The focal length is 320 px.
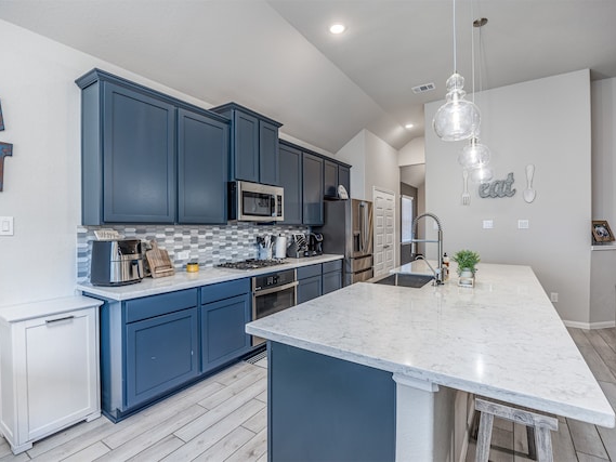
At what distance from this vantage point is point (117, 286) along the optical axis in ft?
7.29

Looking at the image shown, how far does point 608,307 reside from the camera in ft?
12.9

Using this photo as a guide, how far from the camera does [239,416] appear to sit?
2138 millimetres

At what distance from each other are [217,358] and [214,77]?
2606 mm

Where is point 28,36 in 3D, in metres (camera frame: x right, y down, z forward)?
(-1.84, -1.29, 2.11)

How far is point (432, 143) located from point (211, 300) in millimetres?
3952

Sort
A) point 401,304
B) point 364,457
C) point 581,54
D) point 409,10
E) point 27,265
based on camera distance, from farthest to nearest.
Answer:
point 581,54
point 409,10
point 27,265
point 401,304
point 364,457

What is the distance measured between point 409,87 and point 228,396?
13.9 ft

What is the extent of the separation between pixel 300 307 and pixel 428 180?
12.9 feet

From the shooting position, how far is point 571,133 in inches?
156

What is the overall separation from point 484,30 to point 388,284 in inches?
107

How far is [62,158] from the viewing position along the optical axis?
2.29 metres

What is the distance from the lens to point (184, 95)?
3145mm

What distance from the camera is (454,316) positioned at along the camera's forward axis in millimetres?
1450

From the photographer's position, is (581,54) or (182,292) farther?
(581,54)

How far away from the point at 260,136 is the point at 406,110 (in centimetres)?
291

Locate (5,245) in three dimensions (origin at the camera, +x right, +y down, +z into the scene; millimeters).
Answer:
(-1919, 90, 2030)

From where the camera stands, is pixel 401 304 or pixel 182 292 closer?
pixel 401 304

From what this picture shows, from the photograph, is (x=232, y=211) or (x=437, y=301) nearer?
(x=437, y=301)

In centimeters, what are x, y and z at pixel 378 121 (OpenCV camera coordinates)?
(118, -184, 538)

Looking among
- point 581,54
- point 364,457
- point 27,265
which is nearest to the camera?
point 364,457

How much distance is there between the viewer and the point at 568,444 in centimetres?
185

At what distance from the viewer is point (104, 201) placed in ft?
7.30
